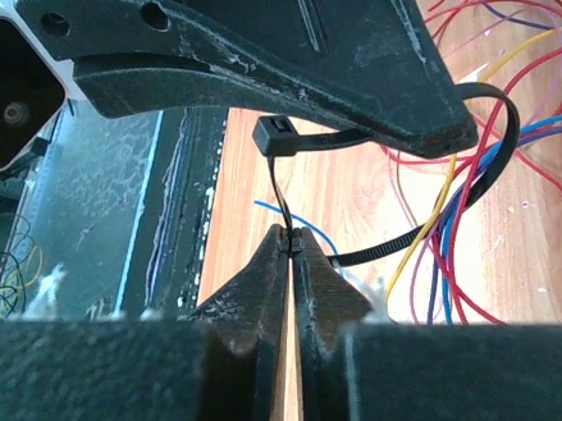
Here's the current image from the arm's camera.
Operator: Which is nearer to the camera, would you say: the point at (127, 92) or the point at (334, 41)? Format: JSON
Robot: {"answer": "point at (334, 41)"}
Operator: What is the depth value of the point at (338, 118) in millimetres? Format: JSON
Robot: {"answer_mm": 114}
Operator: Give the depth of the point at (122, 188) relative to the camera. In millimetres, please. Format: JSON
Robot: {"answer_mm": 558}
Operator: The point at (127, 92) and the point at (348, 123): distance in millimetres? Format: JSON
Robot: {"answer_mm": 79}
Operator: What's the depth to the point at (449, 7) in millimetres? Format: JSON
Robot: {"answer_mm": 292}
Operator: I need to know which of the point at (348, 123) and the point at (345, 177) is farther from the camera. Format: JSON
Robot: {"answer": "point at (345, 177)"}
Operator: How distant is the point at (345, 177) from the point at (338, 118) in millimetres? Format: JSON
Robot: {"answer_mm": 205}
